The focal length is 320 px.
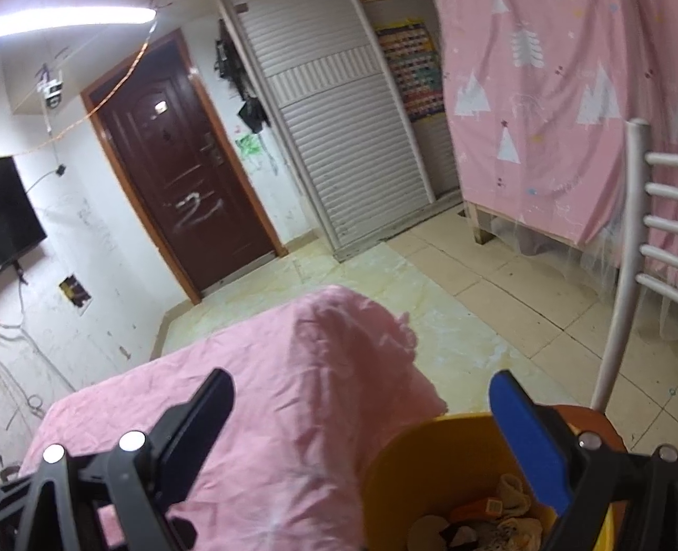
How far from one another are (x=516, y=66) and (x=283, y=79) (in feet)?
3.964

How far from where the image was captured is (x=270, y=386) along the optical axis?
22.5 cm

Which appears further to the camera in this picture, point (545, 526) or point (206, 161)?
point (206, 161)

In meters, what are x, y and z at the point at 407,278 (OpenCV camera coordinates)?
(0.355, 0.012, 1.650)

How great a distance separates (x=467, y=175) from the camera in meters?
1.404

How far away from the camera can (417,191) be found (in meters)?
2.031

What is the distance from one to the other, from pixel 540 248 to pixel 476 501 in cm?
131.9

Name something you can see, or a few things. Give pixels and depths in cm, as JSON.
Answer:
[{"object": "brown door", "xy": [182, 167], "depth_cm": 214.4}, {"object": "pink-covered table", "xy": [272, 430], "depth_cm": 18.8}, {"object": "yellow bin", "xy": [398, 488], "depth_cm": 28.0}, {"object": "pink curtain", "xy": [593, 88], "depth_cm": 64.2}, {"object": "shutter cabinet", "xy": [335, 114], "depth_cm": 170.3}, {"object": "orange block", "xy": [472, 509], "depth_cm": 30.6}]

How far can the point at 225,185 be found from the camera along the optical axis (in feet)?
7.496

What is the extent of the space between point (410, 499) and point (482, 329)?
3.216 ft

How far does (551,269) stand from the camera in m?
1.229

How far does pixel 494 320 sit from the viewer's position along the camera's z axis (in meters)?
1.163

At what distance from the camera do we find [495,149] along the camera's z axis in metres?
1.154

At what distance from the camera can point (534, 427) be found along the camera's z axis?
2.82 inches

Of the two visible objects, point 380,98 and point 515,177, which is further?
point 380,98

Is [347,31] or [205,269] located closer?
[347,31]

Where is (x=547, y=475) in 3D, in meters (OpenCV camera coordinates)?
(0.054, 0.052, 0.060)

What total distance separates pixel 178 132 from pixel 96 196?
815 millimetres
